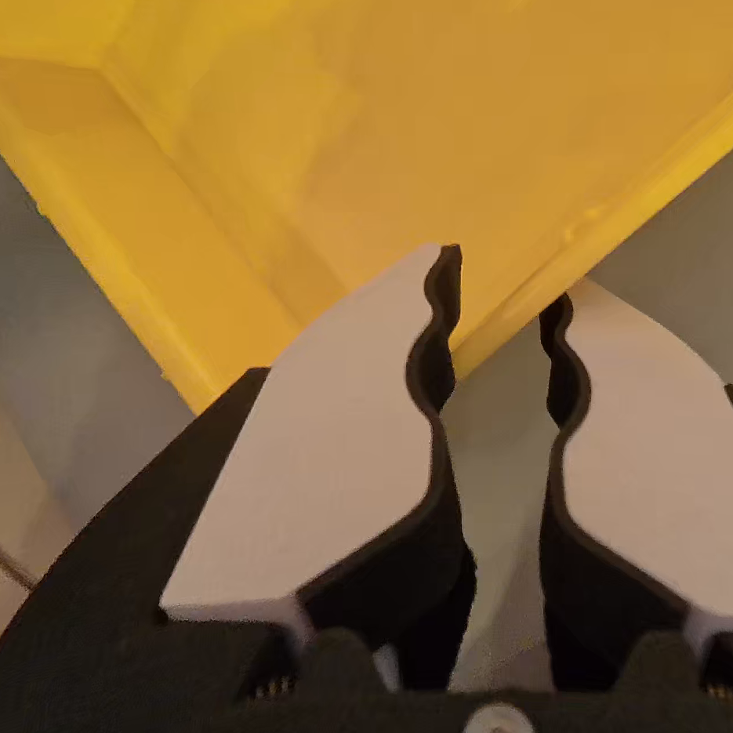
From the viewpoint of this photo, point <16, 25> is 9.5 inches away.
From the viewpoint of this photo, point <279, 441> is 3.4 inches away.
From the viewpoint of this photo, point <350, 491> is 3.1 inches away.
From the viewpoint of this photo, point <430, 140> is 8.0 inches away.
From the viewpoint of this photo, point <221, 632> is 2.7 inches away.
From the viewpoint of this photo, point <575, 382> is 3.5 inches away.
